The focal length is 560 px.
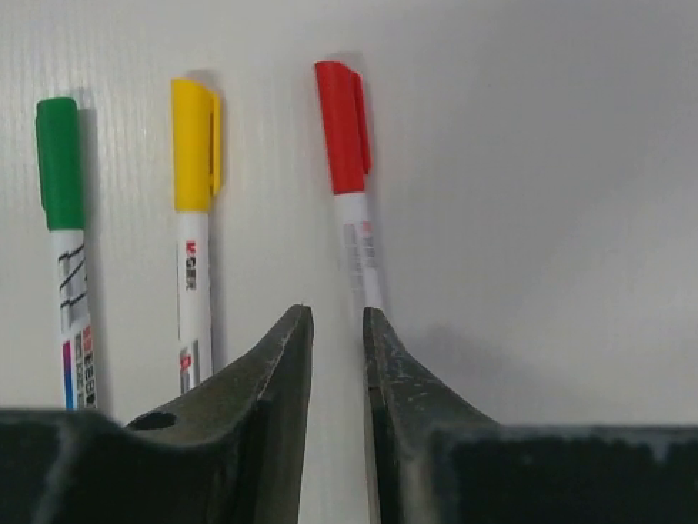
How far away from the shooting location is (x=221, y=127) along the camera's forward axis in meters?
0.182

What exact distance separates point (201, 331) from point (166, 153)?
59mm

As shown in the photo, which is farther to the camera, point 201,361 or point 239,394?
point 201,361

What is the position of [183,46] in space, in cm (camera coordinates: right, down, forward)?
(-5.4, -7.0, 18.2)

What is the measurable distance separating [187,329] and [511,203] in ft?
0.366

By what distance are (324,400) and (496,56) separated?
12.6 cm

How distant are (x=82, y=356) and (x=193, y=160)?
0.238 ft

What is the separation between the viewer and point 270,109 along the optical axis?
18.2cm

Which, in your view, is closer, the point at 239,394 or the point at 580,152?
the point at 239,394

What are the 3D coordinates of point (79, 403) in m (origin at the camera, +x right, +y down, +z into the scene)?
(-0.086, 0.045, 0.180)

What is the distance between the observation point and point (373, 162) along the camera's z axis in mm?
182

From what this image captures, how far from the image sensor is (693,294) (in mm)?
181

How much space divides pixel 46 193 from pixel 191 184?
0.153 feet

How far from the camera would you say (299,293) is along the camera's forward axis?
0.603ft

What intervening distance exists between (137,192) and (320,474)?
4.36 inches

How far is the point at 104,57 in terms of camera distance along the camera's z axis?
18.2cm

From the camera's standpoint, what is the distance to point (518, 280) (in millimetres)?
182

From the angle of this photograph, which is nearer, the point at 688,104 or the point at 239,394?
the point at 239,394

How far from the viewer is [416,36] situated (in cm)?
18.0

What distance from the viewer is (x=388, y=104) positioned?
181 mm

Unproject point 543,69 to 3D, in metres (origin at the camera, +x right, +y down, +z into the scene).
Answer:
(0.063, -0.063, 0.180)
